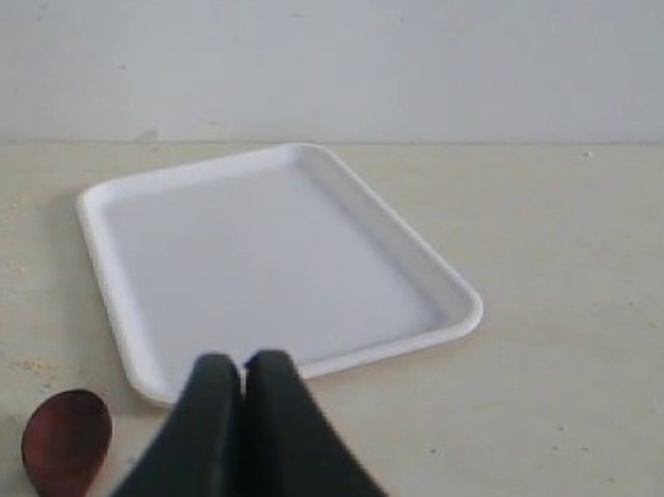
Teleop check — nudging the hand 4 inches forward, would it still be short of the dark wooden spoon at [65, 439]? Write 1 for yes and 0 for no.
1
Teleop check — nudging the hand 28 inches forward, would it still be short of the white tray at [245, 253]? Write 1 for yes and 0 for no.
0
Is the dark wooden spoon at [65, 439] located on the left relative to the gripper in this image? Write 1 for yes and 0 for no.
1
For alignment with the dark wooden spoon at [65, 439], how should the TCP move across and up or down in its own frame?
3.2 inches left / 7.1 inches down
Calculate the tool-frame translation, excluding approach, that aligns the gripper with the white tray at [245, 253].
0.1 inches right / 6.5 inches down
